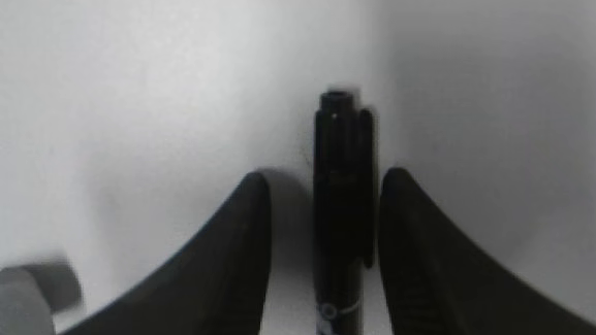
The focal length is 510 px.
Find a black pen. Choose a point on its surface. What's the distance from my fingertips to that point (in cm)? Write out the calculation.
Where the fingertips would meet: pixel (327, 210), depth ≈ 12.1 cm
Black pen: pixel (343, 128), depth ≈ 10.7 cm
Ahead = object depth − fingertip depth = 10.7 − 12.1 = -1.4 cm
Right of the fingertips ≈ 0.3 cm
Down from the fingertips ≈ -2.0 cm
Distance = √(ahead² + right² + down²) = √((-1.4)² + 0.3² + (-2.0)²) = 2.5 cm
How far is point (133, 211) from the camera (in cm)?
11.9
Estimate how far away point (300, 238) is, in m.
0.122
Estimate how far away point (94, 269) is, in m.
0.122
